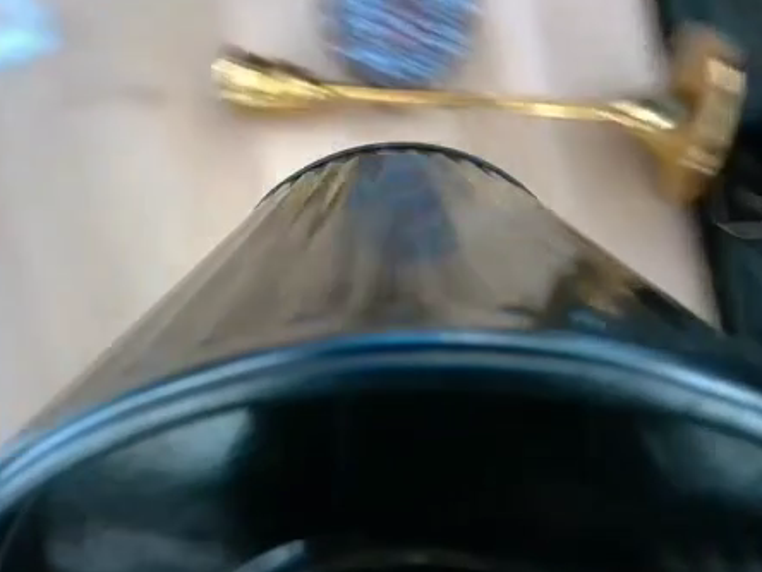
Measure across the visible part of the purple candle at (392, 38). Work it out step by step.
True size: about 7.1 cm
Endpoints: (328, 38), (472, 38)
Size in the image = 472 - 328 = 144 px
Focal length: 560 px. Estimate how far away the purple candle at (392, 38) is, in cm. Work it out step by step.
Depth = focal length * true size / size in the image = 560 * 7.1 / 144 = 27.6 cm
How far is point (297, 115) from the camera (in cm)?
28.4
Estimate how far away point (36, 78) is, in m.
0.299
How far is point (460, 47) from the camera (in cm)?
27.2
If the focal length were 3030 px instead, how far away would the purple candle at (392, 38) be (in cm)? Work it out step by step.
Depth = focal length * true size / size in the image = 3030 * 7.1 / 144 = 149.4 cm
